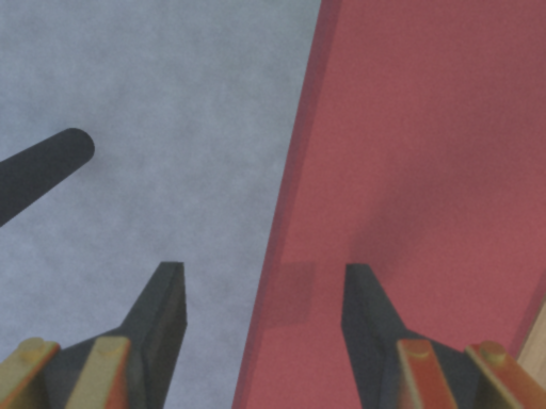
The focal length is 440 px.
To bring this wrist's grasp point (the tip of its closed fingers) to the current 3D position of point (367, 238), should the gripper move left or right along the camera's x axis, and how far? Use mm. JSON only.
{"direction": "right", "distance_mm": 30}

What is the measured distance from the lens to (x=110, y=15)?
952 mm

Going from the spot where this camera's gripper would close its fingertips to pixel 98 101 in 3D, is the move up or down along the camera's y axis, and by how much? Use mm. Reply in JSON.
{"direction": "up", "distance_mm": 265}

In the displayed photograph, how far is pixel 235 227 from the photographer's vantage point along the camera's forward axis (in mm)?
1144

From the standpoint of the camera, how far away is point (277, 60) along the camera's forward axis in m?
1.00

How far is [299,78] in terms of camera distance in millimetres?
1012

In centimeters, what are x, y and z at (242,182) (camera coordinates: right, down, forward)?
(-7.6, -5.5, 110.0)

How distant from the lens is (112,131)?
104.4 centimetres

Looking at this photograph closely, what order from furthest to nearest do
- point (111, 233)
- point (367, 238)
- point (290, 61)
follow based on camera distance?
1. point (111, 233)
2. point (290, 61)
3. point (367, 238)

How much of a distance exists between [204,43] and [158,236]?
0.50 meters

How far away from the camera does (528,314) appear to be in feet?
0.46

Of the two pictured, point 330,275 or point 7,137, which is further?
point 7,137

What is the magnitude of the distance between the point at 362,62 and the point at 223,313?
1192 mm

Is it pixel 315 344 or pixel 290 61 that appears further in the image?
pixel 290 61

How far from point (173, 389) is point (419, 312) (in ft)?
4.44

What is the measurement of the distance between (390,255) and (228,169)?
0.97 metres

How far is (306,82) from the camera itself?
12.9cm

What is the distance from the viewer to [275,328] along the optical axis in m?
0.14

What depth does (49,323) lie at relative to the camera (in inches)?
48.57

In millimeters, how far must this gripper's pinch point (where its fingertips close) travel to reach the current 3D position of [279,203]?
30

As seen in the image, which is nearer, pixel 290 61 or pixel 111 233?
pixel 290 61

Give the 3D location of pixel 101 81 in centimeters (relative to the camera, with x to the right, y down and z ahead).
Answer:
(-39.1, -28.1, 100.1)

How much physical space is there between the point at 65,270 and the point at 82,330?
0.20 metres

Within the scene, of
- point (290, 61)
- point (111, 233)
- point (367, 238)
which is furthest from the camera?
point (111, 233)

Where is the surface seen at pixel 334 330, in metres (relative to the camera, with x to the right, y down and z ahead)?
(0.020, 0.040, 0.140)

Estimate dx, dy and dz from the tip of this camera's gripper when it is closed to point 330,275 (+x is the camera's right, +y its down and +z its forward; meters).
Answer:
(0.020, -0.005, 0.004)

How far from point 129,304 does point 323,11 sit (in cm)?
122.0
